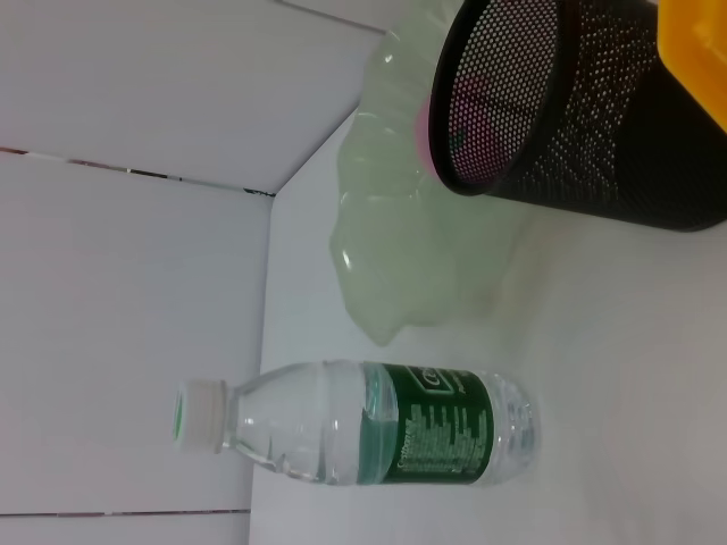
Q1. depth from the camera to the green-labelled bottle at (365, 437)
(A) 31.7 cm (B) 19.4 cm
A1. A

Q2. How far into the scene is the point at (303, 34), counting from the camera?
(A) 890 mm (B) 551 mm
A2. B

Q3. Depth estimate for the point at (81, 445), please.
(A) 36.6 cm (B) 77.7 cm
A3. B

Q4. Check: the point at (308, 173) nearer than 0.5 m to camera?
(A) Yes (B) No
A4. B

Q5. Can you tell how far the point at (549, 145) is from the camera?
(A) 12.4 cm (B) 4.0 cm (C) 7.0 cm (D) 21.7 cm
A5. D

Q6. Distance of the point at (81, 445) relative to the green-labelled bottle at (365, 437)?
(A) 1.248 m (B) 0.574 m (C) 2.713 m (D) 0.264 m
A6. B

